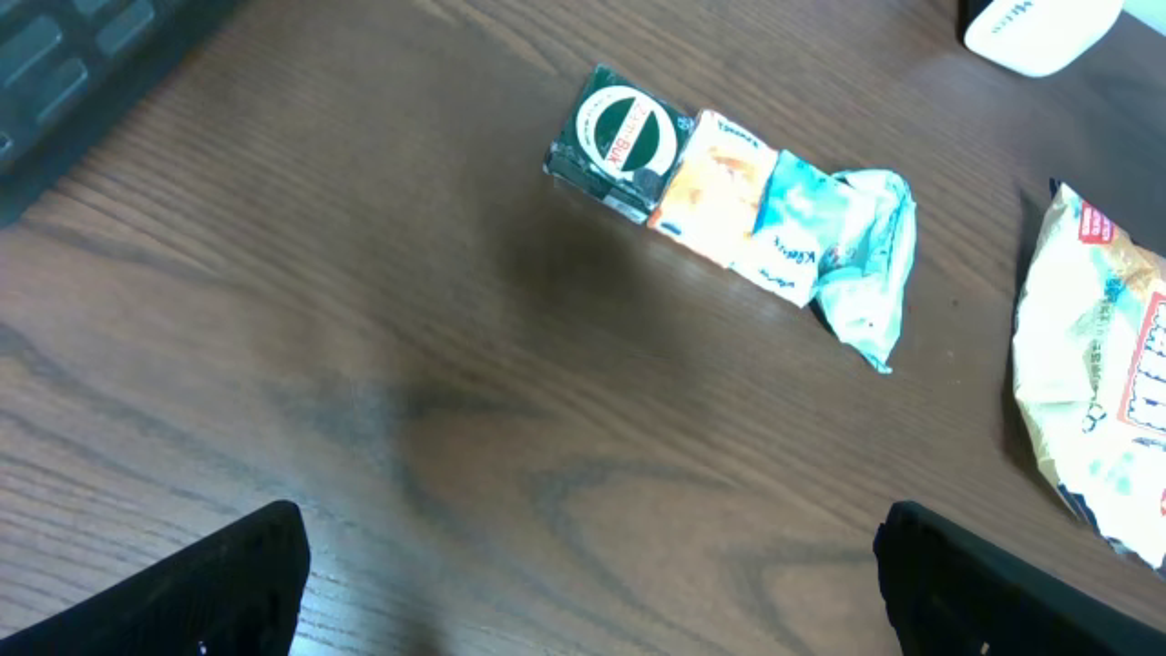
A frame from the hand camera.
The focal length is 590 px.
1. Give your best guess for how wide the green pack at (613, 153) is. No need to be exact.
6 cm or so.
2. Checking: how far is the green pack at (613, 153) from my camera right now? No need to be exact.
Approximately 30 cm.
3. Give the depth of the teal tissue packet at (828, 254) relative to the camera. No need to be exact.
I'd say 32 cm.
